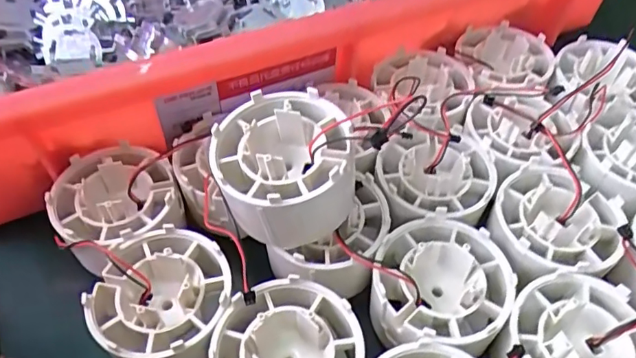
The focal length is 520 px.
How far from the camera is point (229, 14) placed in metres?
0.318

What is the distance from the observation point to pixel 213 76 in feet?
0.710

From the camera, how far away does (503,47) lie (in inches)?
11.23

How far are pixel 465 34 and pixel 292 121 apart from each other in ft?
0.475

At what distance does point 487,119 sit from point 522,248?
7.4 centimetres

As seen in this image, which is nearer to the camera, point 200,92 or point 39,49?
point 200,92

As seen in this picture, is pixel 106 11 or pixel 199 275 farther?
pixel 106 11

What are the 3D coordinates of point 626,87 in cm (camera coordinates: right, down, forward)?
(15.8, -4.7, 26.3)

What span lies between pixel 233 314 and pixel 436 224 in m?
0.087

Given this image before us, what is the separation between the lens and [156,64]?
21.2 cm

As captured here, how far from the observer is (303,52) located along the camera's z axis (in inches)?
8.88

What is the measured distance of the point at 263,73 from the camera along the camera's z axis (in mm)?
236

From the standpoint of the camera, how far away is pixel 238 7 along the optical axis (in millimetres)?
334

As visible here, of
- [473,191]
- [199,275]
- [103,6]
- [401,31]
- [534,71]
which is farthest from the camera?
[103,6]

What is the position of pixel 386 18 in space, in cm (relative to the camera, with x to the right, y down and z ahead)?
(3.1, -7.2, 23.1)

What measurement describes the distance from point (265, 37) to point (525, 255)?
0.451ft

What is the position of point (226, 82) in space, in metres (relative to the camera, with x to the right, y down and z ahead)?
(-0.040, -0.042, 0.226)

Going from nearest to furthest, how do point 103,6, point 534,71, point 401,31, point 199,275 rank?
point 199,275, point 401,31, point 534,71, point 103,6

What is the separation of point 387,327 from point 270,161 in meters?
0.079

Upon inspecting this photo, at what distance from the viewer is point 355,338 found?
178 mm

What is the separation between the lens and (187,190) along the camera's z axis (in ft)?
0.727

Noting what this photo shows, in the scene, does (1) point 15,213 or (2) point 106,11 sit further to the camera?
(2) point 106,11

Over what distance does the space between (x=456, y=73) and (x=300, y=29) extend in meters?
0.095
